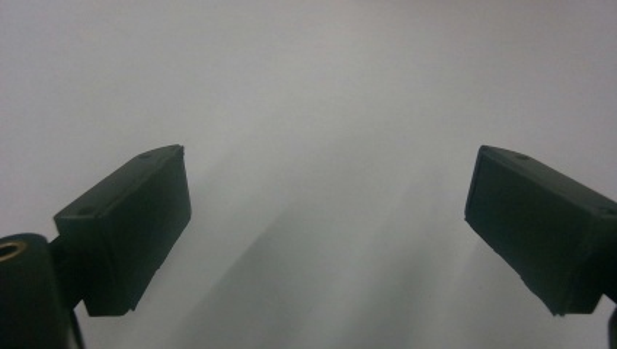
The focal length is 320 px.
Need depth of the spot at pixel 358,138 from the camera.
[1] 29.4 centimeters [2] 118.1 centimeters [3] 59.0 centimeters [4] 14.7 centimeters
4
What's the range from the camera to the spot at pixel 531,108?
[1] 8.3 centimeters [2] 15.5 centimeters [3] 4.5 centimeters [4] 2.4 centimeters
2
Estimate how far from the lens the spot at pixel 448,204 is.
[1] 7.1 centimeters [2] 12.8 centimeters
2
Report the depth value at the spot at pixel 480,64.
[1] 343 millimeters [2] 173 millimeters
2
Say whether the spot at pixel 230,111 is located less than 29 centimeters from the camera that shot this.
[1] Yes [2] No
1
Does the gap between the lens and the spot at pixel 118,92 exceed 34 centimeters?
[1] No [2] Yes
1
